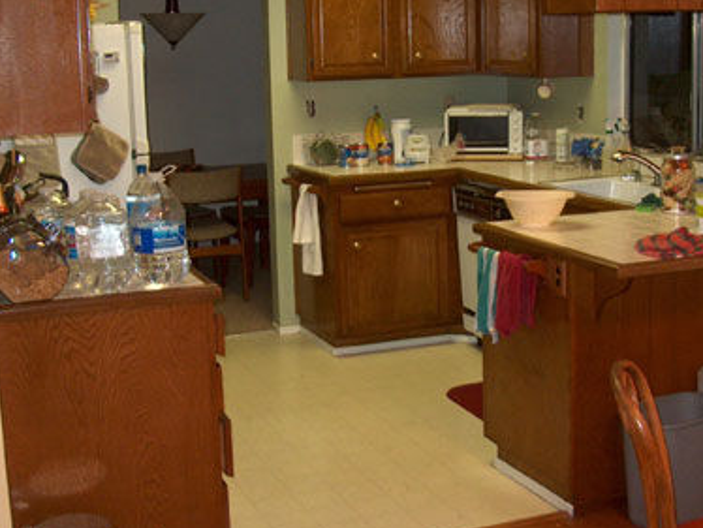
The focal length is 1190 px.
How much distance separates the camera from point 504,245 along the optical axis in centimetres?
412

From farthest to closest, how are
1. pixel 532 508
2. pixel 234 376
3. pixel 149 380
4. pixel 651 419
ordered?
pixel 234 376 > pixel 532 508 > pixel 149 380 > pixel 651 419

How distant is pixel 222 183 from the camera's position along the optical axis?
707 cm

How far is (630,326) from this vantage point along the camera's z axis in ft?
12.7

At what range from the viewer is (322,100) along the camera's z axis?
6.47 metres

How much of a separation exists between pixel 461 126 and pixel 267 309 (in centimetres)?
163

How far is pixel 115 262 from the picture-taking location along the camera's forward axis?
355 cm

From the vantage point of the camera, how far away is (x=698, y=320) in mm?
3972

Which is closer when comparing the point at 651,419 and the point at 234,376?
the point at 651,419

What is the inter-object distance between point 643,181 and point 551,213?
1491 mm

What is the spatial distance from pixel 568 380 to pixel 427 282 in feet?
7.67

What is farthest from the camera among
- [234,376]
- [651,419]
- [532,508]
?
[234,376]

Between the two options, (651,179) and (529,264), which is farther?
(651,179)

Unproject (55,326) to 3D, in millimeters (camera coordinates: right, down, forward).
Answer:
(-803, 167, 3298)

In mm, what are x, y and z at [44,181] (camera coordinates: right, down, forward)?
(-980, -266, 3857)

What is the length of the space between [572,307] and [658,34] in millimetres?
2342

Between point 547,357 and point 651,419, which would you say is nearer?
point 651,419

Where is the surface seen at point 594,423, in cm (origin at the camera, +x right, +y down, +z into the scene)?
(80, 53, 389)

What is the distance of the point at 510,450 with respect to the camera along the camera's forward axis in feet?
14.2

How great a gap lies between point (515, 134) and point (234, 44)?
14.5ft

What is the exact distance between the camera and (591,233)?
4017mm

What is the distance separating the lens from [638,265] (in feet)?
11.6

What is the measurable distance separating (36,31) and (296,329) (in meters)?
3.62
